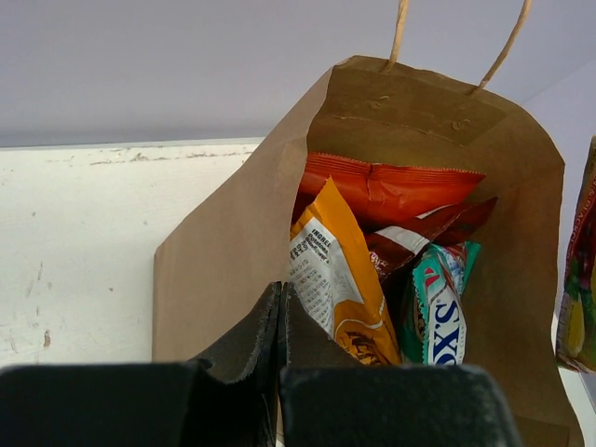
Query: How far back from the lens is the spot at <533, 143>?
A: 0.085 m
B: 0.177 m
C: 0.123 m
D: 0.256 m
Result: D
Query: Estimate how far the yellow-orange packet at <340, 279> lies from the spot at <533, 143> in the physical scene.
A: 0.106 m
B: 0.187 m
Result: B
Query: distance the red packet at <391, 186> and the teal packet at <438, 312>
A: 0.182 m
B: 0.098 m
Result: B
Query: For my depth test, please say which of the teal packet at <438, 312> and the red packet at <391, 186> is the farther object.
A: the teal packet
B: the red packet
Result: B
Query: Estimate how far from the lens the yellow-orange packet at <340, 279> is.
A: 0.174 m
B: 0.090 m
Result: A
Query: In this picture, how far from the camera is the spot at <127, 250>?
A: 0.391 m
B: 0.846 m
Result: A
Query: What's the distance from my viewpoint to the spot at <509, 262>?
A: 0.275 m
B: 0.163 m
Result: A
